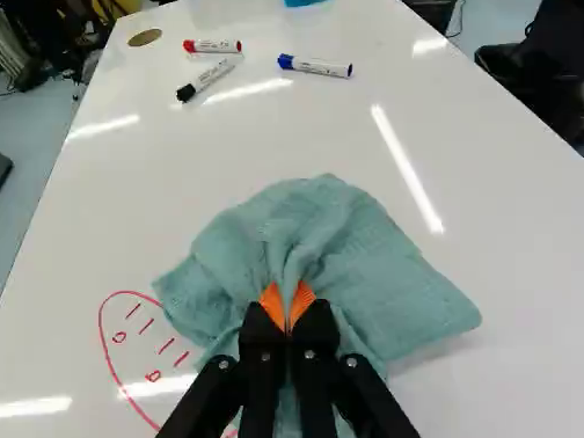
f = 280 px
- From where this photo was taken, how far away is the spot at pixel (x=184, y=52)? Give it in cm. Just the number.
= 53.6
- From where this photo was taken, how far away is the towel at (x=389, y=282)? Give it in cm. Just the number.
= 20.1
- From where this photo was taken, how far away is the spot at pixel (x=102, y=225)? Give it in cm. Just the number.
= 29.4
- From where this photo was taken, how far away is the tabletop at (x=528, y=245)? Give it in cm. Just the number.
= 22.4
- From where this photo was taken, how far away is the spot at pixel (x=423, y=14)? Give it in cm. Just the number.
= 154.6
- From where this photo was taken, how far away is the spot at pixel (x=516, y=430)? Give it in cm. Just the number.
= 15.1
- Is it the case that the spot at pixel (x=355, y=271) is closer to the camera than the spot at pixel (x=201, y=207)? (yes/no)
= yes
